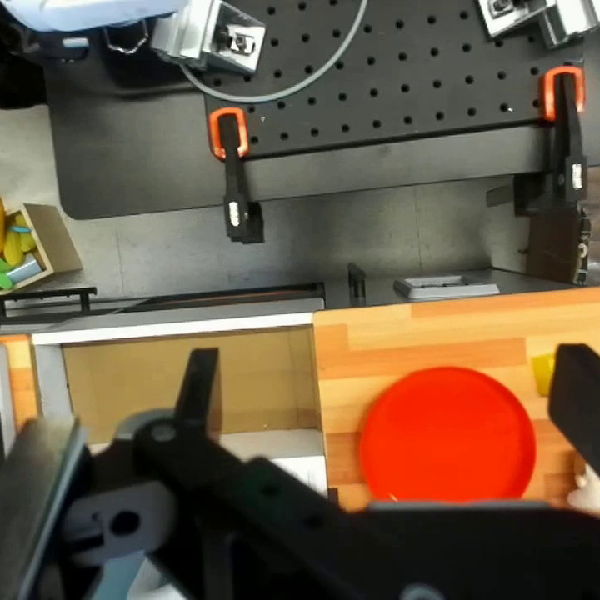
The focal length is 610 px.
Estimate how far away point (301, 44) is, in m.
0.51
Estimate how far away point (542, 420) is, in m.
0.66
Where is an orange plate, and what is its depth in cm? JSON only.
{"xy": [446, 440], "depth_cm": 67.0}
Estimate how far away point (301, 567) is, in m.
0.08
